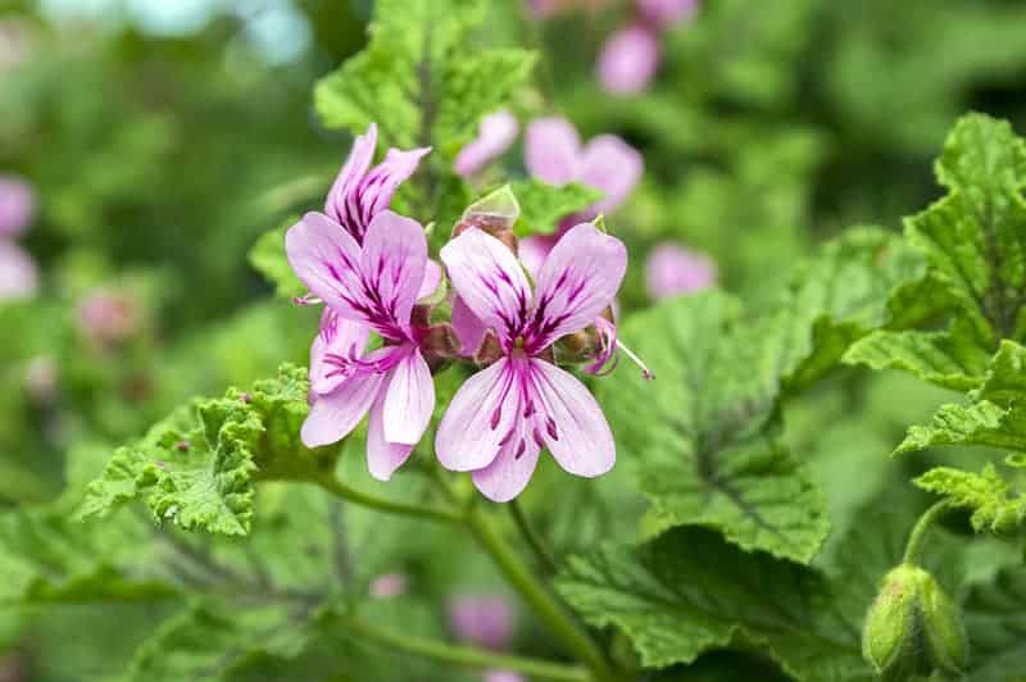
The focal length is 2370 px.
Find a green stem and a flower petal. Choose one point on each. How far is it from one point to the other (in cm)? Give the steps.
Green stem: at (385, 503), depth ≈ 35.5 cm
Flower petal: at (576, 283), depth ≈ 31.5 cm
Gap in the image plane ≈ 4.2 cm
Depth gap = 35.5 - 31.5 = 4.0 cm
Distance = √(gap in the image plane² + depth gap²) = √(4.2² + 4.0²) = 5.8 cm
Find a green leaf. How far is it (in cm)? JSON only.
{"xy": [712, 430], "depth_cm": 37.1}
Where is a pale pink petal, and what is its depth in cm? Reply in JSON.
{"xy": [394, 263], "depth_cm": 31.3}
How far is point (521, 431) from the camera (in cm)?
31.6
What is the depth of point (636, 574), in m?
0.354
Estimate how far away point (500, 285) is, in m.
0.313
